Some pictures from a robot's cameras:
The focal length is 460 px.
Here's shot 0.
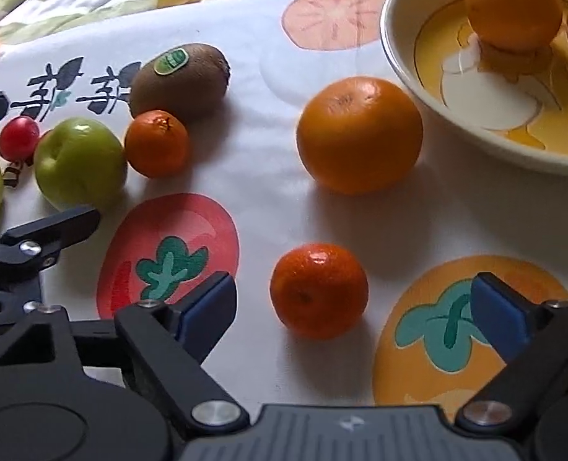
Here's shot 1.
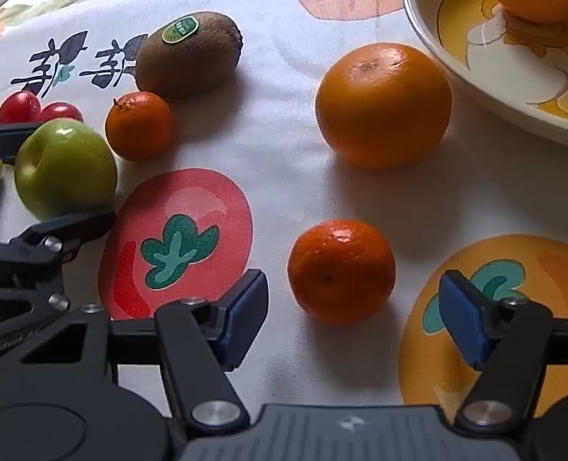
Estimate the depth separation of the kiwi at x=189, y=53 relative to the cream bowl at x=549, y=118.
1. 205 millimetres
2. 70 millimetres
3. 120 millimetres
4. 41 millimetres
2
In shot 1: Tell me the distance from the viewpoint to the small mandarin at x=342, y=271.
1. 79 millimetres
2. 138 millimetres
2
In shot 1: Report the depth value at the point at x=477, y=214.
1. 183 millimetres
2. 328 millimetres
1
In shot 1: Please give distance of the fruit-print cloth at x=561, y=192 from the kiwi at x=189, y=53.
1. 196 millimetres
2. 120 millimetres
1
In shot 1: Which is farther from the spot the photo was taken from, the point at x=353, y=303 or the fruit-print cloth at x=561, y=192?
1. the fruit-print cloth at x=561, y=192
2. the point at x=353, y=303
1
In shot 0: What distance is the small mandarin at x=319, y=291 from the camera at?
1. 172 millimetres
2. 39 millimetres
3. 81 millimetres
1
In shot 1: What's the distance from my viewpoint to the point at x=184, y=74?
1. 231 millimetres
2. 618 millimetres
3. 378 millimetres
1
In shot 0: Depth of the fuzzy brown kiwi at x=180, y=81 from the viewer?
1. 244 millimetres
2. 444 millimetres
1
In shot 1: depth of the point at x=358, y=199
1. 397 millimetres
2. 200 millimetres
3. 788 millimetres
2
